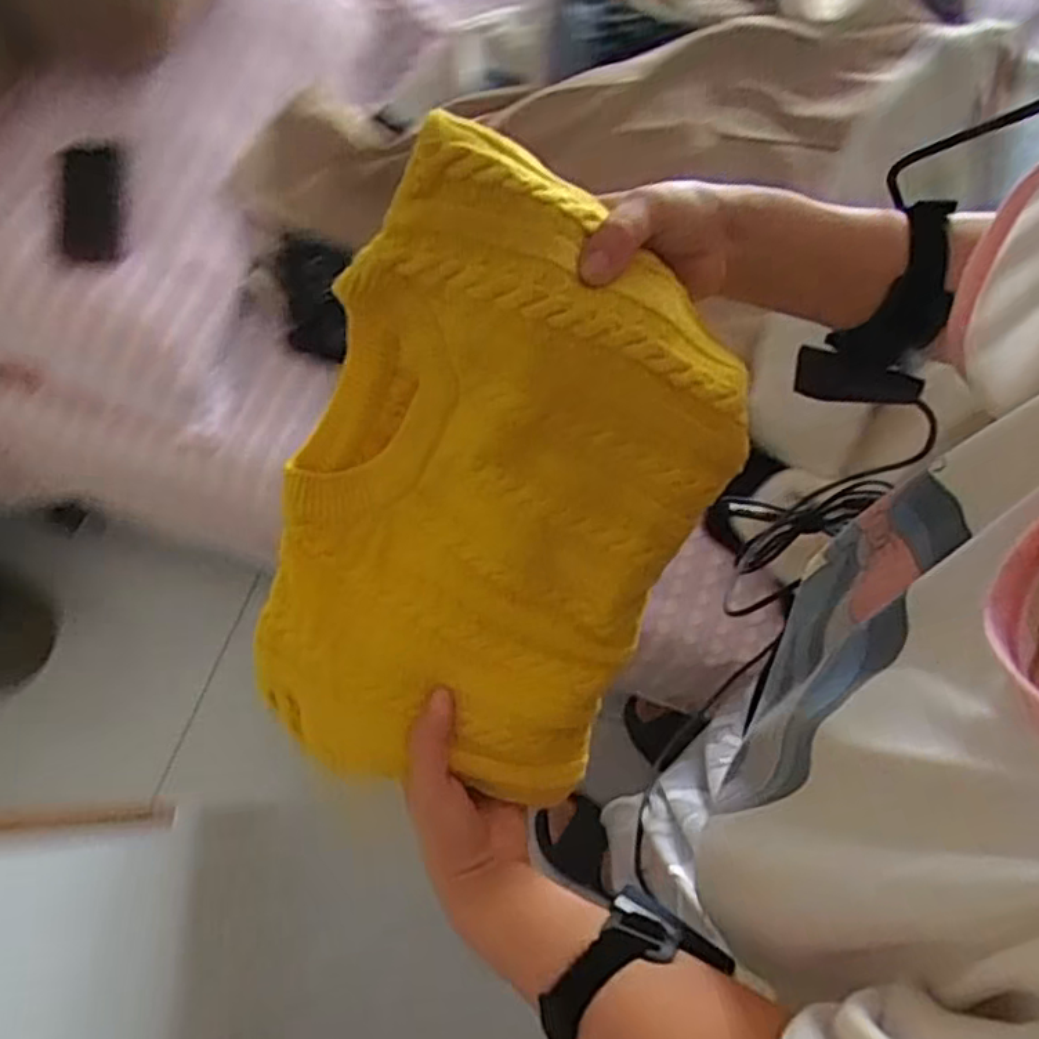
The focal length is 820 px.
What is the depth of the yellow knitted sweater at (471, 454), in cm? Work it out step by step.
Opposite edges: (602, 202), (314, 760)
Actual size ~ 33.4 cm
Size in the image = sqrt((602 - 314)**2 + (760 - 202)**2) = 628 px
Depth = focal length * actual size / size in the image = 820 * 33.4 / 628 = 43.6 cm
